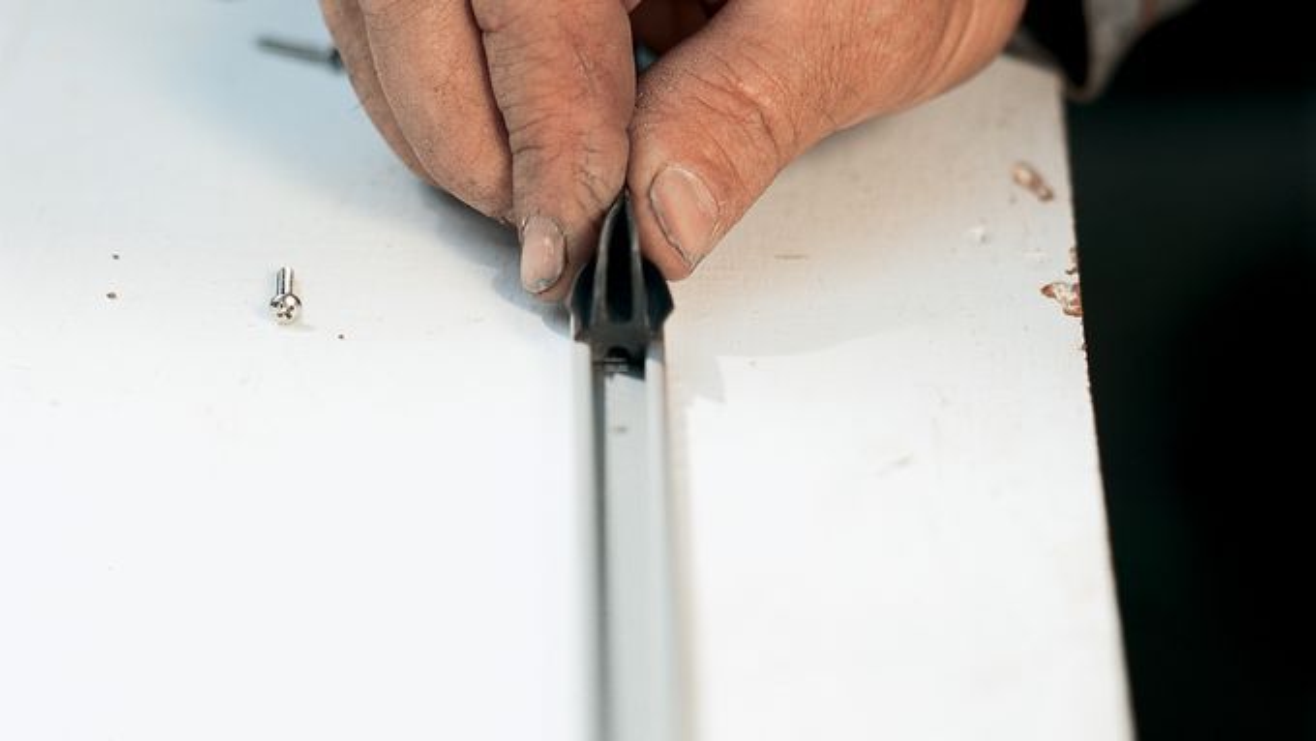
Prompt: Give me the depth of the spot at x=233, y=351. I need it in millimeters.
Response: 406 millimeters

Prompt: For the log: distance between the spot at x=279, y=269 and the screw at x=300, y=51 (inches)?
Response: 3 inches

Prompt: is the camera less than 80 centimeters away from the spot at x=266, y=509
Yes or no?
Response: Yes

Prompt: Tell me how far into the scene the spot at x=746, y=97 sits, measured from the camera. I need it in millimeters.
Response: 401 millimeters

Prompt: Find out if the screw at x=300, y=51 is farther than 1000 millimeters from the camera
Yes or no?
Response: No

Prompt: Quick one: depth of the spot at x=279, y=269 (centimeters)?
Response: 42 centimeters

